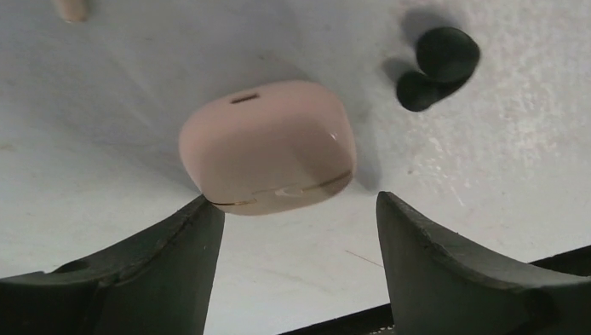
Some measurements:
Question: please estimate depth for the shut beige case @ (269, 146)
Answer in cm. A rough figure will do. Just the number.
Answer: 11

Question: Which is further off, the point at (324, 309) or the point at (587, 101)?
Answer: point at (324, 309)

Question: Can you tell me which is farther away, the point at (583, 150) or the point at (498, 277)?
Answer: point at (583, 150)

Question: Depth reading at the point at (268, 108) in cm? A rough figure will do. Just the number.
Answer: 10

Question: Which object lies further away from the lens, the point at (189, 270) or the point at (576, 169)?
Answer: point at (576, 169)

